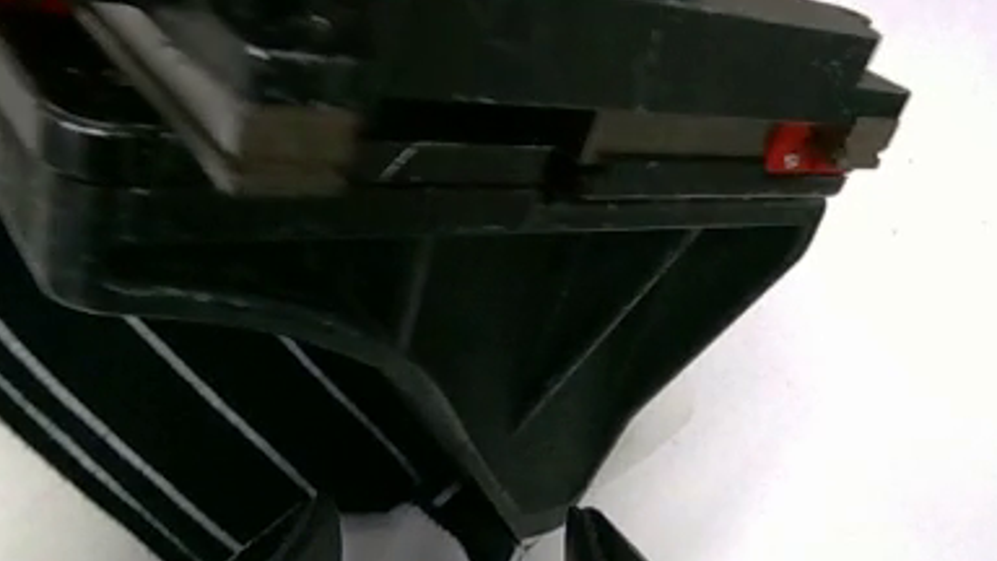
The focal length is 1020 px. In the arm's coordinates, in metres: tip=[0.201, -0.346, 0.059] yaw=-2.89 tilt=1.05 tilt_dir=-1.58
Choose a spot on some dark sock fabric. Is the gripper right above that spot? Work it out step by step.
Dark sock fabric: at (196, 429)
Where the gripper would land: (371, 523)
Error right in the image ~ -0.030 m
Error up in the image ~ 0.016 m
Image right, in the arm's axes = (cos(yaw), sin(yaw)) = (cos(-2.89), sin(-2.89)) = (-0.969, -0.249)
Image up, in the arm's axes = (-sin(yaw), cos(yaw)) = (0.249, -0.969)
Move = error right * image right + error up * image up = -0.030 * (-0.969, -0.249) + 0.016 * (0.249, -0.969) = (0.033, -0.008) m
Target = tip + move = (0.201, -0.346) + (0.033, -0.008) = (0.234, -0.354) m
Length of the move = sqrt(0.033**2 + (-0.008)**2) = 0.034 m
Lined up (within 0.02 m)? 0.034 >= 0.02, so no
